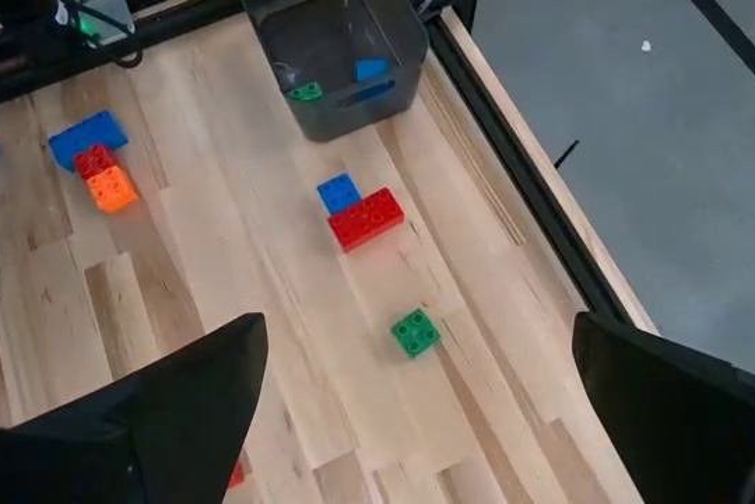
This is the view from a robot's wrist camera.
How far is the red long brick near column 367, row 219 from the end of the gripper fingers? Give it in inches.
Around 12.2 inches to the red long brick near column 367, row 219.

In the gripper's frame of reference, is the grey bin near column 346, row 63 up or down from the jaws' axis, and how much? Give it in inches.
The gripper's vertical error to the grey bin near column 346, row 63, expressed in its own frame, is 3.0 inches up.

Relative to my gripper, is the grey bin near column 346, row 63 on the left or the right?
Going by the photo, left.

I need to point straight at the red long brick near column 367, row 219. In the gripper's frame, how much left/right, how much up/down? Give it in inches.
Aligning the claw with the red long brick near column 367, row 219 in the gripper's own frame takes 1.0 inches left and 2.4 inches down.

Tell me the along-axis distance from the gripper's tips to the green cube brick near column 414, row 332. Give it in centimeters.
24.0 centimeters forward.

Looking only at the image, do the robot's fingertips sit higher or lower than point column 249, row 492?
In the image, the robot's fingertips appear higher than point column 249, row 492.

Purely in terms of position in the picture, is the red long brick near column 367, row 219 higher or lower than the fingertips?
The red long brick near column 367, row 219 is higher in the picture.

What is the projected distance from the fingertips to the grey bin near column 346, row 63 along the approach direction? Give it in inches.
Estimated 16.8 inches.

